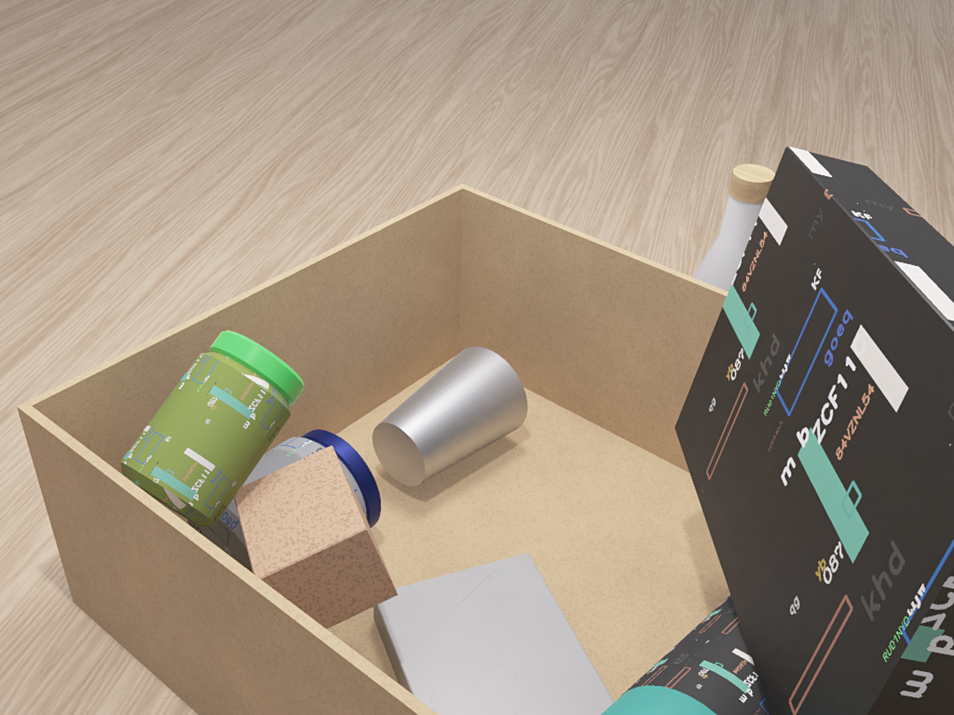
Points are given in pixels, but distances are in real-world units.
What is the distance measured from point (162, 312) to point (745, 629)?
26.43 inches

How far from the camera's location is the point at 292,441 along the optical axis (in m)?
0.724

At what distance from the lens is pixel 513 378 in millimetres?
821

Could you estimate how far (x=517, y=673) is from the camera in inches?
25.29

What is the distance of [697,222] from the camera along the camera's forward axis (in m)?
1.187

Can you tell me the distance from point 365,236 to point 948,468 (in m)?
0.497

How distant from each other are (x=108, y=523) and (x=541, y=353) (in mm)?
402

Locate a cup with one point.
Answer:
(451, 416)

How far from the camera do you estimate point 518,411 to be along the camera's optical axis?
2.708ft

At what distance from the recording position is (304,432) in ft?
2.718

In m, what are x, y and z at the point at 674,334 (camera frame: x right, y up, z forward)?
(0.148, 0.017, 0.784)

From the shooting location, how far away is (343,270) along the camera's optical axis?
2.582ft

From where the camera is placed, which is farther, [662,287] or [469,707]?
[662,287]

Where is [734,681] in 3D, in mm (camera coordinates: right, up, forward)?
(126, -158, 513)

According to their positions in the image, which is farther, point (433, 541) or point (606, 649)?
point (433, 541)

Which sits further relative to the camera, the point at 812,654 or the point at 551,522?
the point at 551,522

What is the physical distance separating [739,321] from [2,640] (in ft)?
1.687

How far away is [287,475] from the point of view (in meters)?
0.623
